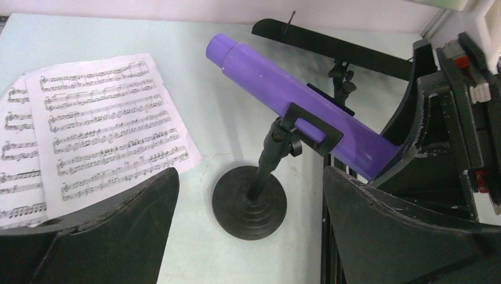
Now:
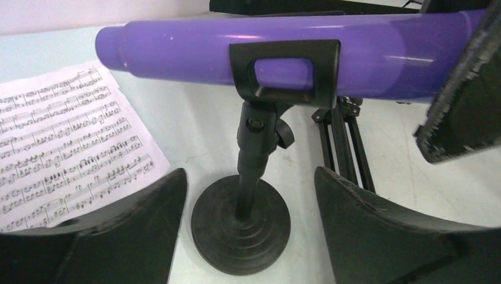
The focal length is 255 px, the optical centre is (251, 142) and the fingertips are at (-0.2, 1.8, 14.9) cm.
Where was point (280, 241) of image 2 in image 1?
[275, 222]
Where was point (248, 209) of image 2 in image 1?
[257, 193]
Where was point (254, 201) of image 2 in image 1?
[263, 189]
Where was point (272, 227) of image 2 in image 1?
[271, 211]
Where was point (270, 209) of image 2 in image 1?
[273, 198]
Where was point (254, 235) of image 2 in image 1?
[257, 212]
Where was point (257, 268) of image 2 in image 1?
[254, 236]
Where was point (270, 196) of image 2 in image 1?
[275, 189]
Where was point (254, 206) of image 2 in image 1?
[262, 193]
